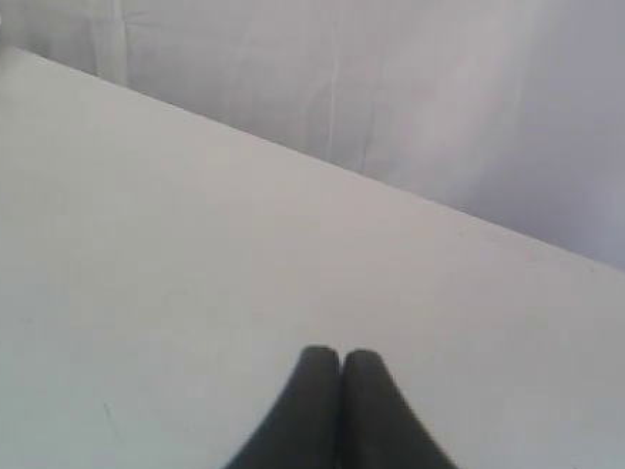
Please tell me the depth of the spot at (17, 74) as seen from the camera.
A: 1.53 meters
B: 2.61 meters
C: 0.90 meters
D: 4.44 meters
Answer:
C
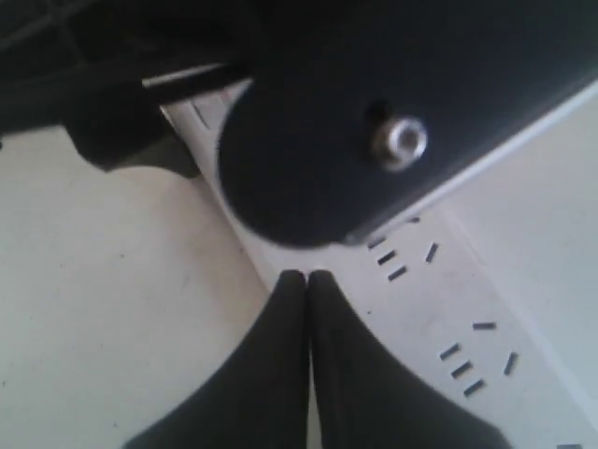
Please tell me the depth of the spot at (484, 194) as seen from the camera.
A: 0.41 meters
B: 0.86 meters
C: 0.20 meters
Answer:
C
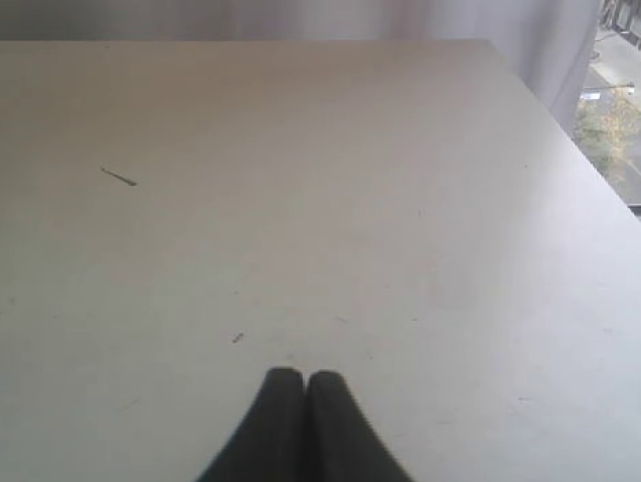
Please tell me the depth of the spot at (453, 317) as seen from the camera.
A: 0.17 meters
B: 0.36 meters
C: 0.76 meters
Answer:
B
